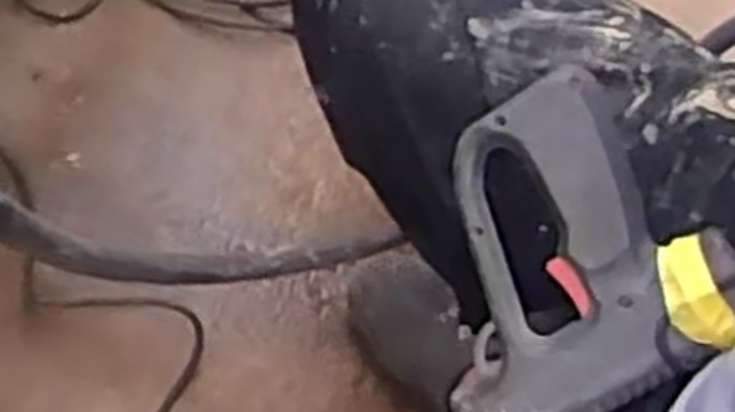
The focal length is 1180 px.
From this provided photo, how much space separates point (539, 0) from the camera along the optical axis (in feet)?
2.179

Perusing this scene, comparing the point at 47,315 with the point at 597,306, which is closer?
the point at 597,306

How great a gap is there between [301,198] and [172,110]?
0.158 metres

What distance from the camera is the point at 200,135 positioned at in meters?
1.149

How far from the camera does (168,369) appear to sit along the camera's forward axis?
102.7 cm

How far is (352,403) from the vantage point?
1049mm

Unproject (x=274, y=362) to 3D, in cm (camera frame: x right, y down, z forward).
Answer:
(-8.3, 14.0, 105.1)

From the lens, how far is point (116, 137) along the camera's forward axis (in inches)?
45.29

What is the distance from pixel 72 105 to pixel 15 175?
9.5cm

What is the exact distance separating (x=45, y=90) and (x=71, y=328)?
25.7 cm

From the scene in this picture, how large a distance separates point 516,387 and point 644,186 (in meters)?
0.124

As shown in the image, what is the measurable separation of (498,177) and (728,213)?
119 mm

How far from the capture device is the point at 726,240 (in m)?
0.613

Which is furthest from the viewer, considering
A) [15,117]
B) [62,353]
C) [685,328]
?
[15,117]

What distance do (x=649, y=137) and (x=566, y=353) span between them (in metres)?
0.122

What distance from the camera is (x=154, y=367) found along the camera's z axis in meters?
1.026

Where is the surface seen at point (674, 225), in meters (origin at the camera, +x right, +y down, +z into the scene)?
(0.157, 0.010, 0.625)

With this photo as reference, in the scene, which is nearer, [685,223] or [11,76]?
[685,223]

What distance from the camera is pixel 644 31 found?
26.23 inches

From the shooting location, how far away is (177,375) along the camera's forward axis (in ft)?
3.370

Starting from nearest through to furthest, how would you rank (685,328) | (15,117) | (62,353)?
(685,328), (62,353), (15,117)

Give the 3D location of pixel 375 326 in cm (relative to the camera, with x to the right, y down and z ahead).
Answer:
(0.7, 10.7, 105.1)

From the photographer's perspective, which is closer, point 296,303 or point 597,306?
point 597,306
